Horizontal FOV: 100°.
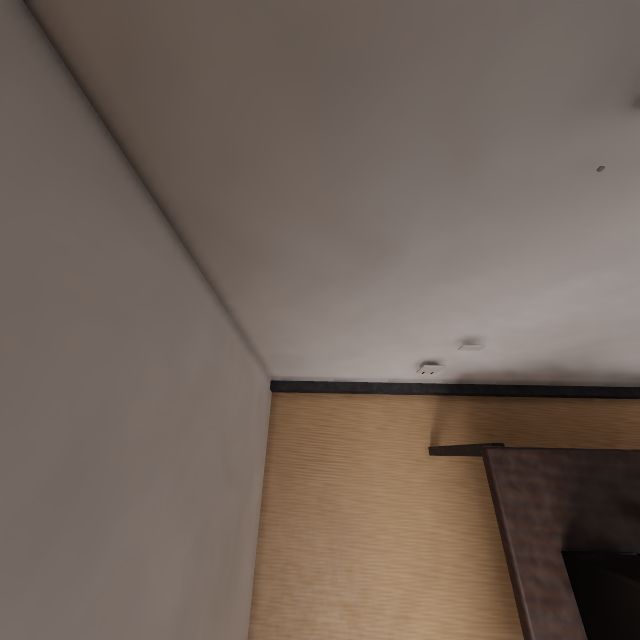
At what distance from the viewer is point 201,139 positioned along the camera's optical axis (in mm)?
416

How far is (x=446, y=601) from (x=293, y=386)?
4.380ft

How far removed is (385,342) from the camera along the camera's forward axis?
3.778 feet

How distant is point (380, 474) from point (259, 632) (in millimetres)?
933

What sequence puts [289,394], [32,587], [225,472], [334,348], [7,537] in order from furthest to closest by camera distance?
[289,394]
[334,348]
[225,472]
[32,587]
[7,537]

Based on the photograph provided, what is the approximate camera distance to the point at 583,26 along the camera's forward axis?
0.300 metres

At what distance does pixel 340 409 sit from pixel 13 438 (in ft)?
5.269

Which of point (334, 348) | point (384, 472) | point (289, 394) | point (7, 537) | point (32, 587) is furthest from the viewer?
point (289, 394)

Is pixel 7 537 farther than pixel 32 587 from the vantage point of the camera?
No

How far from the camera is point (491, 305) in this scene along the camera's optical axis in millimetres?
854

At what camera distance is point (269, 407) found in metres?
1.728

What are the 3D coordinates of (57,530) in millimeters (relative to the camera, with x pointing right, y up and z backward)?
(-335, -269, -338)

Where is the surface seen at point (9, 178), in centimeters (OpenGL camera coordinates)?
(-32.9, 15.0, -28.1)

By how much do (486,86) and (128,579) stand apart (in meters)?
0.954

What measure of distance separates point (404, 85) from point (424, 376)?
5.039 feet

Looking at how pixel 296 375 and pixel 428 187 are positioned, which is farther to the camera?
pixel 296 375

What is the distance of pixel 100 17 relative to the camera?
300 millimetres

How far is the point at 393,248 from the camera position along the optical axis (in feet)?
2.058

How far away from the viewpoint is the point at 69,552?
0.355 m

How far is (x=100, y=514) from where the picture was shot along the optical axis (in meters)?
0.405

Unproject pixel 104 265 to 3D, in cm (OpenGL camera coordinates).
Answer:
(-32.9, 8.3, -40.4)

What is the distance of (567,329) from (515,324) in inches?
8.71

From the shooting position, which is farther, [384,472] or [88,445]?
[384,472]
